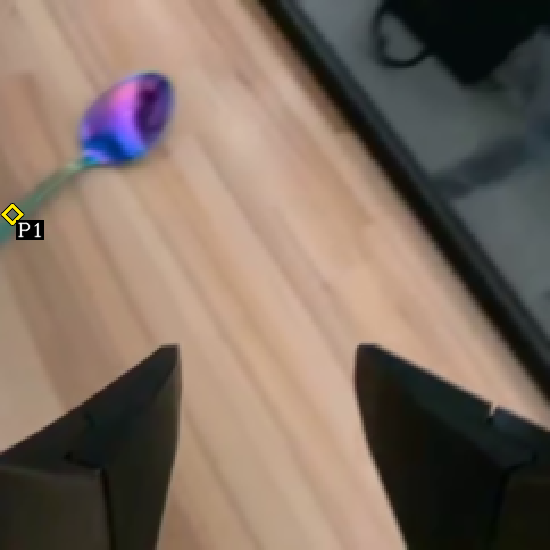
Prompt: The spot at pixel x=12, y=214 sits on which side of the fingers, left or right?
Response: That's left.

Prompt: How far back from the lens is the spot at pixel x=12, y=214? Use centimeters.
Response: Roughly 25.5 centimetres from the viewpoint.

